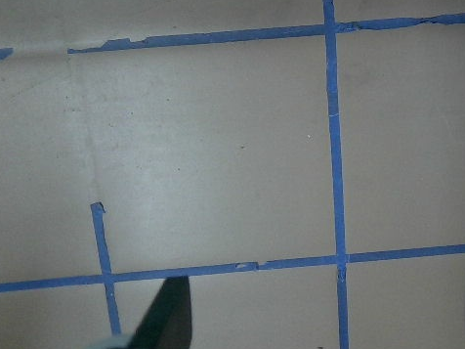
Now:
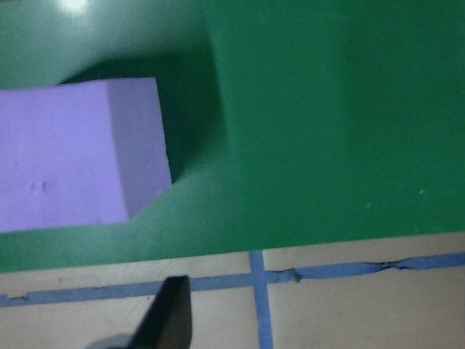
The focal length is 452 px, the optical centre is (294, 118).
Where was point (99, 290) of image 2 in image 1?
[205, 36]
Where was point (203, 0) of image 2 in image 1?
out of view
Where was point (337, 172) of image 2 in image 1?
out of view
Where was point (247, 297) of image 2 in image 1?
[320, 44]
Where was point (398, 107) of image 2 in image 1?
out of view
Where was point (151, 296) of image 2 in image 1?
[247, 42]
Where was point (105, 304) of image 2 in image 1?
[210, 48]
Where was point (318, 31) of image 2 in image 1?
out of view
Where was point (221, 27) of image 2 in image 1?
out of view
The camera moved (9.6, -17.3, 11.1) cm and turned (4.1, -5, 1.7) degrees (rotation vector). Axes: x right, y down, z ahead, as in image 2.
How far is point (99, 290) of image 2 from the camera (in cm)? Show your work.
In image 1: (205, 36)
Lens distortion: small
Without the rotation = (205, 36) rotated by (-4.1, 5, -1.7) degrees = (244, 72)
Parallax in y = 72 - 290 = -218 px
Pixels from centre = 72 - 118 = -46 px
Depth = (focal length * move down - pixels from centre * move ahead) / parallax = (452 * (-17.3) - (-46) * 11.1) / (-218) = (-7819.6 - (-510.6)) / (-218) = -7309 / (-218) = 33.5 cm
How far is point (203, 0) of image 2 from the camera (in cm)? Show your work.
In image 1: out of view, so can't triangulate
Depth by eye ~ 23.4 cm
